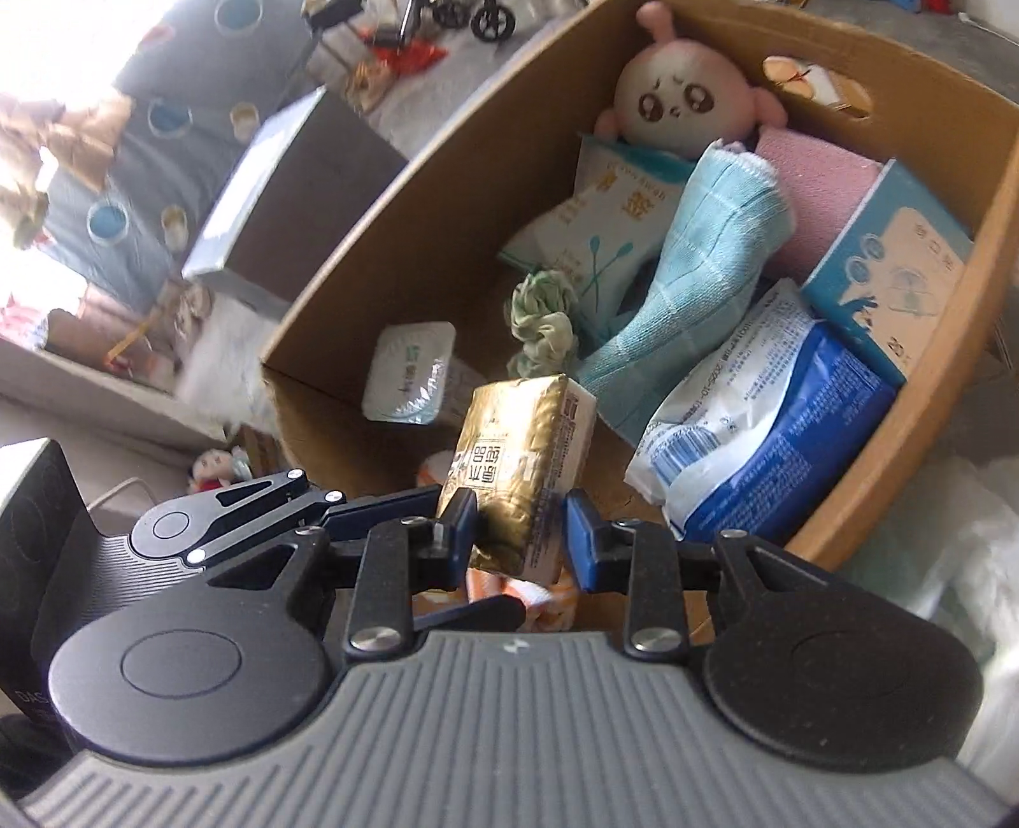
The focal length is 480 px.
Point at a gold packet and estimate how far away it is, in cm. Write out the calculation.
Location: (525, 438)
Endpoints: (492, 571), (536, 378)
Size in pixels = √((536 - 492)² + (571 - 378)²) = 198 px
Actual size ≈ 5.8 cm
Distance from the camera = focal length · actual size / size in pixels = 480 · 5.8 / 198 = 14.1 cm
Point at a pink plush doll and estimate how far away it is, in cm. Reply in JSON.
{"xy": [681, 96], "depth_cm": 27.2}
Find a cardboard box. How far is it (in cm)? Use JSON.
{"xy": [419, 256], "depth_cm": 31.0}
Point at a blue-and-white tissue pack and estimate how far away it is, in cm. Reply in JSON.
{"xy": [751, 441], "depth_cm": 20.5}
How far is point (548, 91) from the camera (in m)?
0.299
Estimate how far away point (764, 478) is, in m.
0.193
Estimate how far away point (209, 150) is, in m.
1.716
